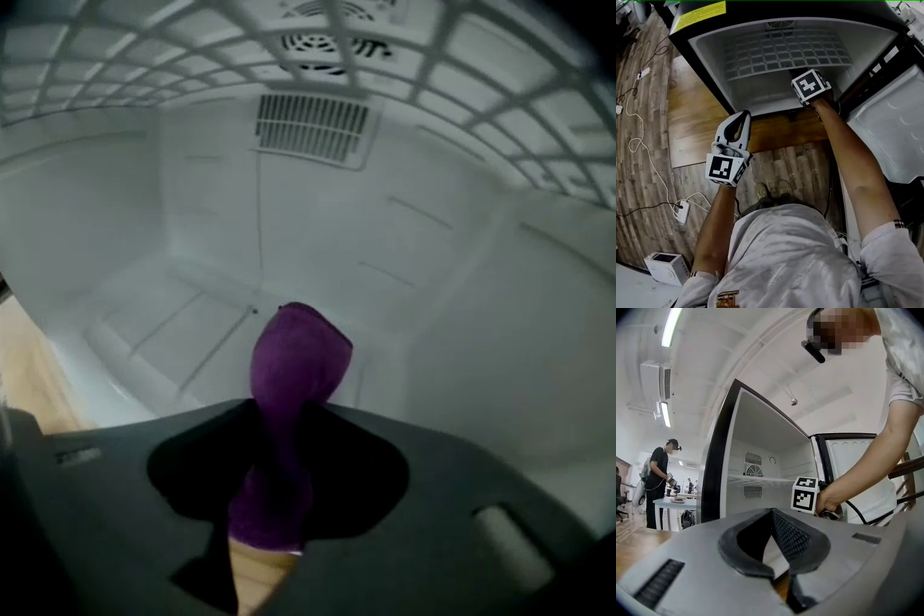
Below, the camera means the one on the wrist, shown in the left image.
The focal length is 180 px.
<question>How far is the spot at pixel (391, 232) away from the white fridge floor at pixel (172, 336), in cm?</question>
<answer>21.4 centimeters</answer>
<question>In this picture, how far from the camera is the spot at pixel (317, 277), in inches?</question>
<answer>7.2 inches</answer>
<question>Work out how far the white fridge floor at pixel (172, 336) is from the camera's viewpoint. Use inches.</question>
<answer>5.5 inches</answer>
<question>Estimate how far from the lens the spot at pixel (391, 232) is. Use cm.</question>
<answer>14.1 centimeters</answer>
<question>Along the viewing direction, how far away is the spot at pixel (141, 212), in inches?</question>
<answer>5.9 inches</answer>
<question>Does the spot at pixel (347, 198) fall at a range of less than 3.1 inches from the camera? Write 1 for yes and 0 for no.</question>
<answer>0</answer>
